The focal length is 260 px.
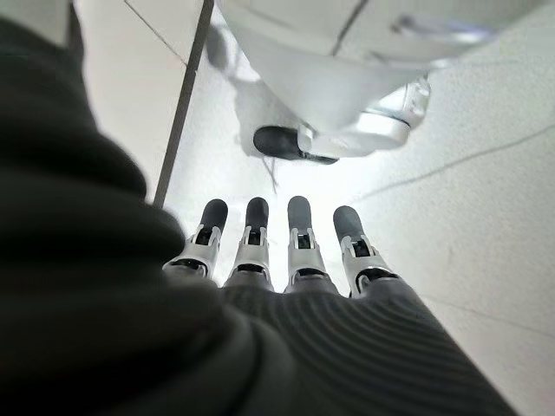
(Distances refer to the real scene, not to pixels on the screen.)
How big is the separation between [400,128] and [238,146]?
0.34 m

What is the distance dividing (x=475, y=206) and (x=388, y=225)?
0.505ft

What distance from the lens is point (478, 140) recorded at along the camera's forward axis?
0.46 m

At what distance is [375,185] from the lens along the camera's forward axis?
0.49m

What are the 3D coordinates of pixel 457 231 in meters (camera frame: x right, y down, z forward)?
(0.378, 0.041, 0.475)

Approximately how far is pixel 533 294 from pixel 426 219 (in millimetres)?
241

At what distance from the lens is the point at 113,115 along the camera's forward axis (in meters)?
0.32

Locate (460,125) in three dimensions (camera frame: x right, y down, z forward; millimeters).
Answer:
(372, -153, 461)

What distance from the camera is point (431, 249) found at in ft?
1.59

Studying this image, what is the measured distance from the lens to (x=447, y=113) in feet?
1.52

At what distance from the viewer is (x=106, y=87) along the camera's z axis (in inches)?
11.85

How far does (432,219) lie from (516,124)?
21.8 centimetres

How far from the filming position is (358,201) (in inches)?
19.66

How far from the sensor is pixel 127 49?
0.31m

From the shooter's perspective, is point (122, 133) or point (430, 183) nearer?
point (122, 133)

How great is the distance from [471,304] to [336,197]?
32.5cm

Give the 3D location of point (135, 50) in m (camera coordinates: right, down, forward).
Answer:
(-0.148, -0.200, 0.322)

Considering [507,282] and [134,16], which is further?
[507,282]

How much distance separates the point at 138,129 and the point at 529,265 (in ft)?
2.34

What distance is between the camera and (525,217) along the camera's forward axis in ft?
1.49
